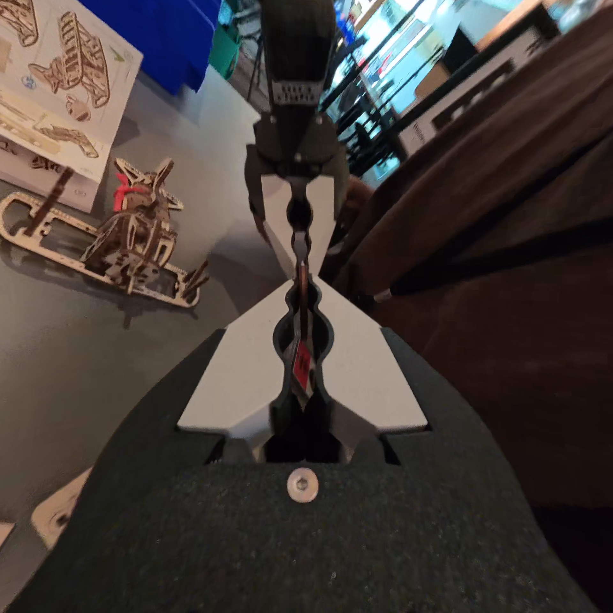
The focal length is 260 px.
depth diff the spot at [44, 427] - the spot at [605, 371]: -0.036 metres
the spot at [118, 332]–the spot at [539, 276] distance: 0.344 metres
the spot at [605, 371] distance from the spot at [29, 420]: 0.356 metres
